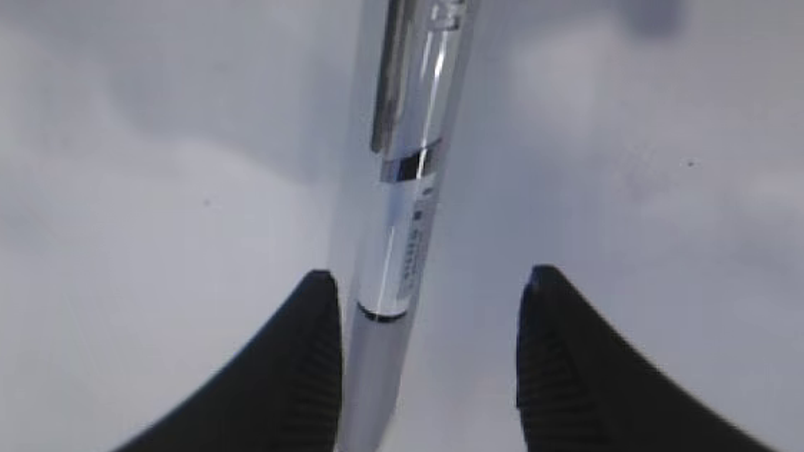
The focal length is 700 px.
(1) Along the gripper's axis, how far is the pen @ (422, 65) ahead of the jaws in millimetres?
Solution: 33 millimetres
(2) In the gripper's own frame, what's the up/down move from the current aim to the pen in millimetres?
Solution: up by 30 millimetres
